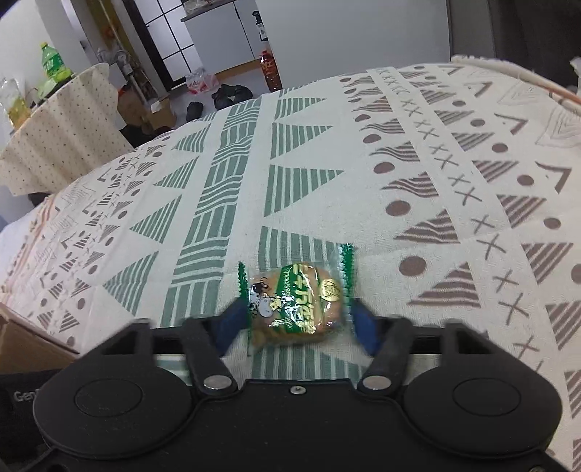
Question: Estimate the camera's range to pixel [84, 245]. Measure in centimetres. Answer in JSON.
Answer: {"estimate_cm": 30.0}

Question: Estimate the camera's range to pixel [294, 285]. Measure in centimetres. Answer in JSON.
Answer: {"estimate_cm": 13.1}

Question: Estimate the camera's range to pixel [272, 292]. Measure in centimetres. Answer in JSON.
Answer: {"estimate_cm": 13.1}

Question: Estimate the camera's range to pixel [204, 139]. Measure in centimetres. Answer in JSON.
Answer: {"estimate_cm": 35.6}

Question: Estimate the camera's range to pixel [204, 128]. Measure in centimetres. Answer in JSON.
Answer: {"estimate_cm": 38.1}

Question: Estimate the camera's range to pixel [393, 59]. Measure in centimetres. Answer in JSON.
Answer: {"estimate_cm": 107.6}

